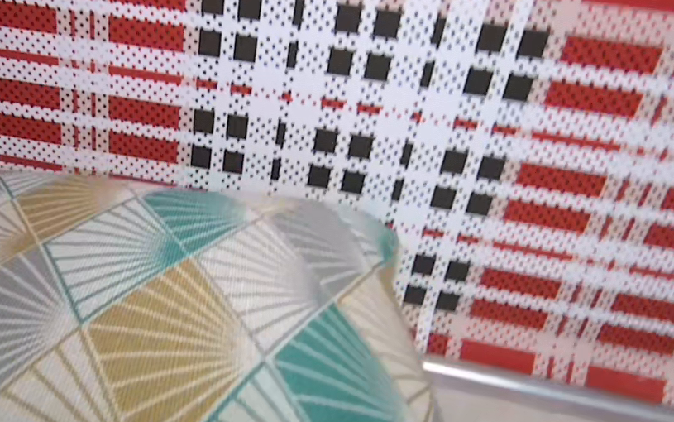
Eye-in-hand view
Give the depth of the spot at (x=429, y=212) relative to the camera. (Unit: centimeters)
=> 53.7 cm
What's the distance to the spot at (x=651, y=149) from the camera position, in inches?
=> 20.1 in
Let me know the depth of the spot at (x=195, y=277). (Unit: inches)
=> 11.1 in
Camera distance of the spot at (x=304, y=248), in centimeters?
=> 34.7 cm
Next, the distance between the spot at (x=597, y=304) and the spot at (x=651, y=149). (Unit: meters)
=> 0.146 m
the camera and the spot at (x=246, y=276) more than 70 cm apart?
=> No
